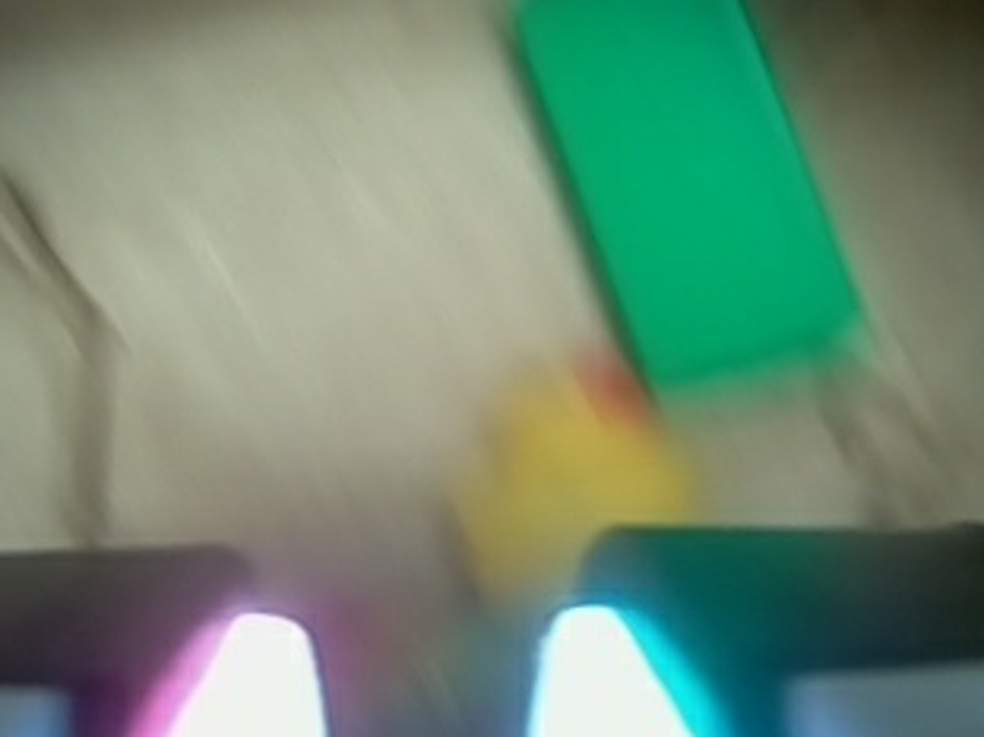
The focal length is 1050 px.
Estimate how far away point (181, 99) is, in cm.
14.8
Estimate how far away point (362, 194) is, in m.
0.15
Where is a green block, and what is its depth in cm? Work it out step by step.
Pixel: (666, 115)
Endpoints: (573, 200), (785, 117)
Size in the image = sqrt((785 - 573)^2 + (200 - 117)^2) = 228 px
Physical size ≈ 2.9 cm
Distance = focal length * physical size / size in the image = 1050 * 2.9 / 228 = 13.4 cm
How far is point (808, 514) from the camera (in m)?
0.14
